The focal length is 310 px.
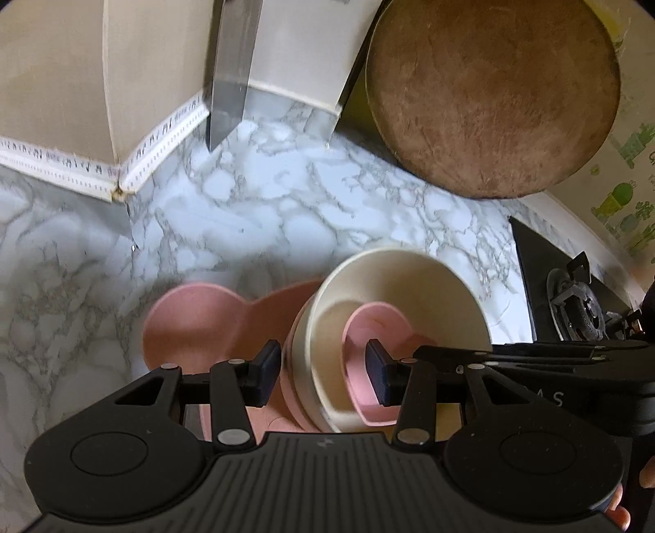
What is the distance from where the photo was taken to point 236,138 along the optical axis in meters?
0.359

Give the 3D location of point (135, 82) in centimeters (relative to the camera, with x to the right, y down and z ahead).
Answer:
(-13.8, -13.9, 16.0)

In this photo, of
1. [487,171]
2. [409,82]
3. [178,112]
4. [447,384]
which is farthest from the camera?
[487,171]

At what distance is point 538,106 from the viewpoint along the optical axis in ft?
0.936

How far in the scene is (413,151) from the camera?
394mm

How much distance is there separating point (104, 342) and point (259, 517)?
0.733ft

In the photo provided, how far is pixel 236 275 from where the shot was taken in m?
0.262

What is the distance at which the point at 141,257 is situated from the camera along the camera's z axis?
23.9 centimetres

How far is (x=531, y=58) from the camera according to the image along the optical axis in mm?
232

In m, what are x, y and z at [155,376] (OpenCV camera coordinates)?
(-0.055, 0.034, 0.086)

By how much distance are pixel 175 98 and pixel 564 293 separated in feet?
1.843

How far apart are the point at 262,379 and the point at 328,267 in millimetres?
200

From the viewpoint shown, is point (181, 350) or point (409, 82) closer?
point (181, 350)

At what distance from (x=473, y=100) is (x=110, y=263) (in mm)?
438

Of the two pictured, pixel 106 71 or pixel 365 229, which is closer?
pixel 106 71

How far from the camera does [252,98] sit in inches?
14.09

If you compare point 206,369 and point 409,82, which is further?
point 409,82

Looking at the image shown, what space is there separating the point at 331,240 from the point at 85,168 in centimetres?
25.2

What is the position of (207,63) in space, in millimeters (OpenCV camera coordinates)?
(-123, -221, 251)

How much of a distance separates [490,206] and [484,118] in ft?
0.653

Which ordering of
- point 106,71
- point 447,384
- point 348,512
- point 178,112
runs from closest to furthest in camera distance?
point 348,512
point 447,384
point 106,71
point 178,112

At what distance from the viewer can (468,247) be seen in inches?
15.54

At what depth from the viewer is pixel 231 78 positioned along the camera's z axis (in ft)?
0.926
